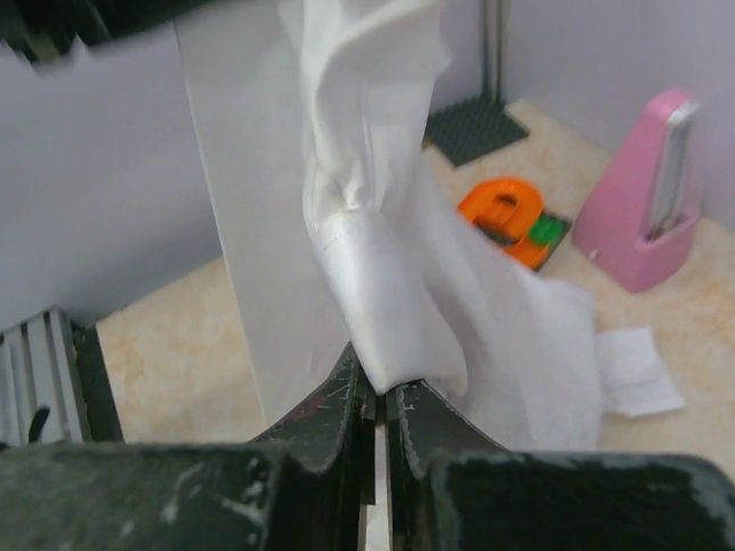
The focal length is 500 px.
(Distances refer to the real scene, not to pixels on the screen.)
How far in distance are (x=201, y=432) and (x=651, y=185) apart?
1.693 feet

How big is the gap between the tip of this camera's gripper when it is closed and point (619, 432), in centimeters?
39.8

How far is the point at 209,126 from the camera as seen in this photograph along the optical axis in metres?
0.199

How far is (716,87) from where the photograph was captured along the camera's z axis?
1.637ft

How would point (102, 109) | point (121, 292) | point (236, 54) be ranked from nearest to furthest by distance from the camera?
point (236, 54)
point (102, 109)
point (121, 292)

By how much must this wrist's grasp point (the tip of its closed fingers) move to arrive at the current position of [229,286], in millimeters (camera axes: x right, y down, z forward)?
(-182, -7, 503)

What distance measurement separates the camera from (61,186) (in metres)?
0.589

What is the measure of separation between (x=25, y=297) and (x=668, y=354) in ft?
2.508

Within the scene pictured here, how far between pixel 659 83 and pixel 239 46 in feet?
1.800

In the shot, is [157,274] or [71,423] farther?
[157,274]

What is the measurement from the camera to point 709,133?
0.529 m

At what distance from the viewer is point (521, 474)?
32mm

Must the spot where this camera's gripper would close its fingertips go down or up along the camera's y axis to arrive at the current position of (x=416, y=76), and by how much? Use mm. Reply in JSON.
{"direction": "up", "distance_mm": 79}

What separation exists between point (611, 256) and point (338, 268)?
0.502 m

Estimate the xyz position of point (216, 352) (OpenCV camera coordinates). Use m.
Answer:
(-0.176, 0.091, 0.590)

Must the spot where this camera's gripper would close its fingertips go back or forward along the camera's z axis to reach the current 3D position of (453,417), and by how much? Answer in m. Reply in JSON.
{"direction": "back", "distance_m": 0.063}

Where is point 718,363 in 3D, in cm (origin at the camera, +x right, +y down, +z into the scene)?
(34.7, 8.7, 46.8)

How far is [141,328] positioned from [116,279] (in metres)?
0.114

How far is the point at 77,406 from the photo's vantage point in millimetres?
581

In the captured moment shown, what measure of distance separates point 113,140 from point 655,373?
2.100 ft

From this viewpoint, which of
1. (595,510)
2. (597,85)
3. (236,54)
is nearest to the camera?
(595,510)

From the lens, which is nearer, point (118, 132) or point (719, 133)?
point (719, 133)

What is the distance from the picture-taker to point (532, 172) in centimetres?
68.0

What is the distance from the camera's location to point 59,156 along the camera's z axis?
1.864 feet

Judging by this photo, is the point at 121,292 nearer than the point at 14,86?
No

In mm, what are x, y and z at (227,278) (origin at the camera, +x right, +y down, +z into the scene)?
(-182, 4, 662)

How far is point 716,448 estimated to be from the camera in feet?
1.386
